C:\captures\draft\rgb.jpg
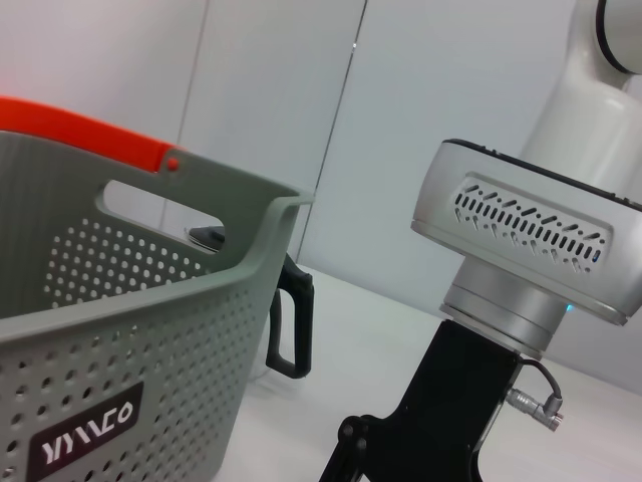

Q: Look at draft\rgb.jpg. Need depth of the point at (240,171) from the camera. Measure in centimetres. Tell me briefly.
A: About 40.5 cm.
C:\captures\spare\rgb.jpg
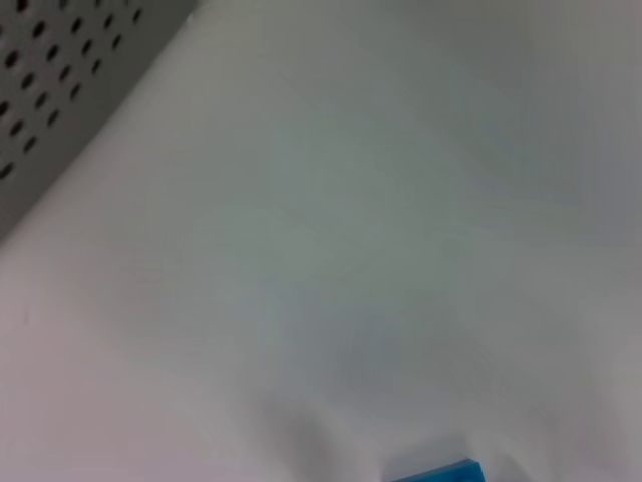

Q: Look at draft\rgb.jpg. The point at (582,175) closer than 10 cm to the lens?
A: No.
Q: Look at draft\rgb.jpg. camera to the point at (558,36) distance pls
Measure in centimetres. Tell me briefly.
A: 80.9 cm.
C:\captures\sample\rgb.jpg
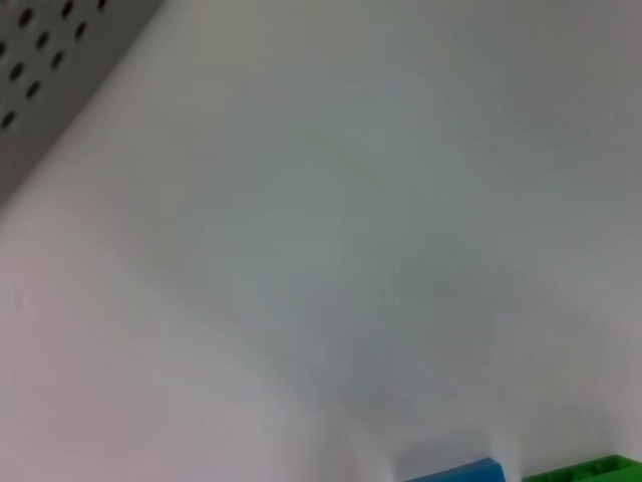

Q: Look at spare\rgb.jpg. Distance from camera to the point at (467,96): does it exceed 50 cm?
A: No.
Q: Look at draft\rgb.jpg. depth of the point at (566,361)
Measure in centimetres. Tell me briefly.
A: Close to 84.0 cm.
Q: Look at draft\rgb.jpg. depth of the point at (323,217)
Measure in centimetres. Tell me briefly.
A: The camera is 96.8 cm from the point at (323,217).
